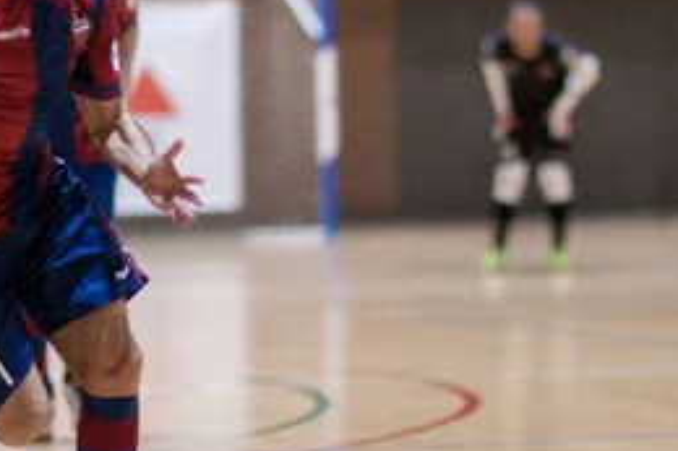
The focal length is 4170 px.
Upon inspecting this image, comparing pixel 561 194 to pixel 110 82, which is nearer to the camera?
pixel 110 82

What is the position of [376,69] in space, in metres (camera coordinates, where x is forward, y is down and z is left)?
(42.73, -1.60, -0.39)

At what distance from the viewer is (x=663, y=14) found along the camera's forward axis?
43.3 meters

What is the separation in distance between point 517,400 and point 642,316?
21.6ft

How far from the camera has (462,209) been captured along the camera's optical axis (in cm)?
4332

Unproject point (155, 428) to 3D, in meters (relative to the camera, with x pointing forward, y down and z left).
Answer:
(16.04, 0.78, 0.71)

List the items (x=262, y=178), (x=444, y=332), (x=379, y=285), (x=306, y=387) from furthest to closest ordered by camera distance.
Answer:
(x=262, y=178), (x=379, y=285), (x=444, y=332), (x=306, y=387)

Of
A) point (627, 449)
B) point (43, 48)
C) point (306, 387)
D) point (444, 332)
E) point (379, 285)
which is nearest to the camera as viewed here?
point (43, 48)

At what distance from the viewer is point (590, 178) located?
143 ft

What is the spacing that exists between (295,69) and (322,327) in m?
14.6

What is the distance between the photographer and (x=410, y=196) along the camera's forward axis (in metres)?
43.1

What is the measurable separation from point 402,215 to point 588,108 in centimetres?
224

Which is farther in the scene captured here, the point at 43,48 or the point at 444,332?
the point at 444,332

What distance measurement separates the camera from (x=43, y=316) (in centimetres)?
982

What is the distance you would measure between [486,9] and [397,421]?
2705cm

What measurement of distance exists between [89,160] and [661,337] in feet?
24.3

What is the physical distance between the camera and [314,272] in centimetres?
3102

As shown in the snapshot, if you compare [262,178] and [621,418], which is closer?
[621,418]

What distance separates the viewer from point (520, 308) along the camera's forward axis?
992 inches

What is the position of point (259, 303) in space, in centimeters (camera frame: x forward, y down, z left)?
(2614, 49, 50)

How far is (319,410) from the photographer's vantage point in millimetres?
16939

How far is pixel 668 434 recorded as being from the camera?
1524 centimetres

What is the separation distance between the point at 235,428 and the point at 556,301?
404 inches
